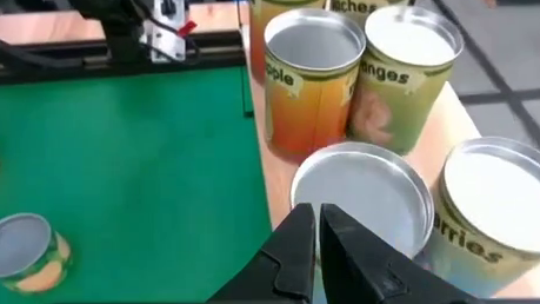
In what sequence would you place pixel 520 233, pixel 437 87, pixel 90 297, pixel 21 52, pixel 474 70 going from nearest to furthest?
pixel 520 233
pixel 437 87
pixel 90 297
pixel 21 52
pixel 474 70

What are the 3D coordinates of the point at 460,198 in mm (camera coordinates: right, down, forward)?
(92, 22, 179)

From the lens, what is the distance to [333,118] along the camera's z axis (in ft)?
0.89

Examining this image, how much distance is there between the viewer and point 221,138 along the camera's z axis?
1.702 feet

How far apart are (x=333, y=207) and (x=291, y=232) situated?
2.2cm

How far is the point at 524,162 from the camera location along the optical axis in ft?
0.65

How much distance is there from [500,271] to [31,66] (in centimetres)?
62.1

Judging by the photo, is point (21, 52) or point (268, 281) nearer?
point (268, 281)

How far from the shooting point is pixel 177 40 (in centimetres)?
61.0

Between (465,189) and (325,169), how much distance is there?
7.0cm

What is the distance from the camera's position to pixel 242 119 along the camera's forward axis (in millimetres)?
541

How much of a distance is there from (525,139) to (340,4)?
1.68 metres

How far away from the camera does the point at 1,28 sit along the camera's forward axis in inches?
26.13

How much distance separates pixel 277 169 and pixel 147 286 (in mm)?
200

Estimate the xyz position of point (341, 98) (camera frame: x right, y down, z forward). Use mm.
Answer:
(49, -36, 260)

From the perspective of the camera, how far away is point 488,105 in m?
1.76

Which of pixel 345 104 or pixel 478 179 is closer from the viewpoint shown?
pixel 478 179

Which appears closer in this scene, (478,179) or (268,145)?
(478,179)

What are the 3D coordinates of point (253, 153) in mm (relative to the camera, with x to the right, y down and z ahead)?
(-21, 2, 504)

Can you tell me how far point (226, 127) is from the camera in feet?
1.74

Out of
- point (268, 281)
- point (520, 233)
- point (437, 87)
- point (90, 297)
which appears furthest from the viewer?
point (90, 297)

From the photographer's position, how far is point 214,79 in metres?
0.59

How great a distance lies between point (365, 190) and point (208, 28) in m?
0.55
